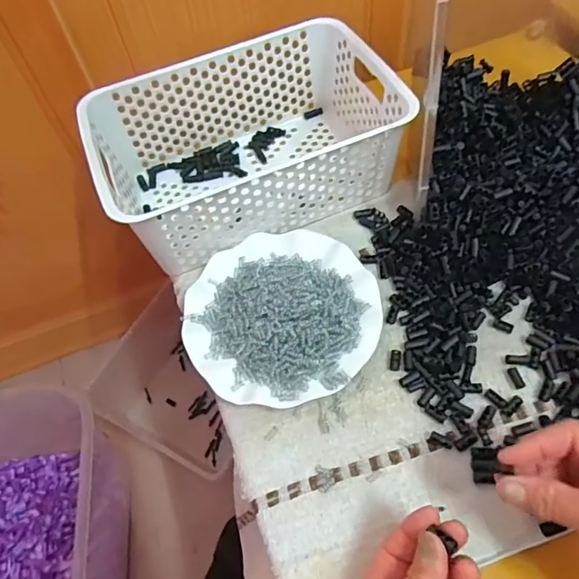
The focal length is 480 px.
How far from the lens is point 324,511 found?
1.248 ft

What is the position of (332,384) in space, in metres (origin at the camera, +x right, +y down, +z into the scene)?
(0.037, 0.082, 0.414)

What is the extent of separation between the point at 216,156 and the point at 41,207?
11.93 inches

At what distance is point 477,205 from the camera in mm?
462

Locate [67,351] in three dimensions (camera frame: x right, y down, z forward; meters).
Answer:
(-0.463, 0.130, 1.007)

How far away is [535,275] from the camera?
453 mm

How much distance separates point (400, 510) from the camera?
1.231 feet

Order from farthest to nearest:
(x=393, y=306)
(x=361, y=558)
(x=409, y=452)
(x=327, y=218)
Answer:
(x=327, y=218)
(x=393, y=306)
(x=409, y=452)
(x=361, y=558)

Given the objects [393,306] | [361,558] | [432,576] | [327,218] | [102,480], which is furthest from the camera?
[102,480]

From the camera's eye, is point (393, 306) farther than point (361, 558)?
Yes

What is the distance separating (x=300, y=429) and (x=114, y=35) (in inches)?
19.53

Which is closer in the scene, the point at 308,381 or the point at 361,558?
the point at 361,558

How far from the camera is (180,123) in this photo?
573 millimetres

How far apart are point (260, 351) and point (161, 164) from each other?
30.1 cm

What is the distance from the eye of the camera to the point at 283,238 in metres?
0.50

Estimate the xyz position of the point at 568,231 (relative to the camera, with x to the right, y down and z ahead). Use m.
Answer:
(0.253, -0.053, 0.438)

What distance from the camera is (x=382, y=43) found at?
0.71m

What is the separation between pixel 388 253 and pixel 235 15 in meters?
0.37

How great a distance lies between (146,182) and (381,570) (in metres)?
0.48

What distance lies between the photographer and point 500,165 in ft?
1.63

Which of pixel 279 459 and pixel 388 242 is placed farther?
pixel 388 242

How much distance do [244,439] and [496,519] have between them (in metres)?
0.20

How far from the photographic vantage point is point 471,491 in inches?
14.82
